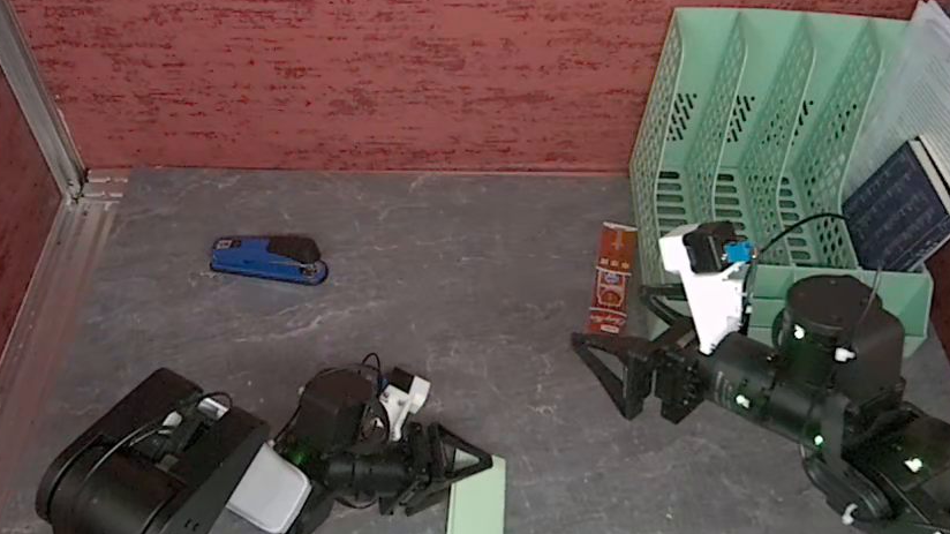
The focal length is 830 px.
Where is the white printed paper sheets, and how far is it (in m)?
(945, 90), 0.970 m
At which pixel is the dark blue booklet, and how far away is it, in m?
(898, 212), 1.017 m
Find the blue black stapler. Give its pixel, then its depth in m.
(265, 256), 1.083 m
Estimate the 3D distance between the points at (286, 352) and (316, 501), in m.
0.30
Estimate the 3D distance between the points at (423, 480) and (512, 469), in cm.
15.4
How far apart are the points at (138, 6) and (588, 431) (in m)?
0.76
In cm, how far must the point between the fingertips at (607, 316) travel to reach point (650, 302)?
4.9
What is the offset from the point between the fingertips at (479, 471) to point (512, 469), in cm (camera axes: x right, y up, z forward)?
3.9, -0.7, 3.1
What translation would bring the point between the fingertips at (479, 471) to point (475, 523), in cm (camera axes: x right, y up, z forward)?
-0.5, -4.9, -2.4
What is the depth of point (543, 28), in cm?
107.2
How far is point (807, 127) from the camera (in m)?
1.17
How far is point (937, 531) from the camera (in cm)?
48.7
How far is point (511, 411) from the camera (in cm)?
99.6
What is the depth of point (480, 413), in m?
0.99
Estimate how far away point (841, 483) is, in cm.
52.5
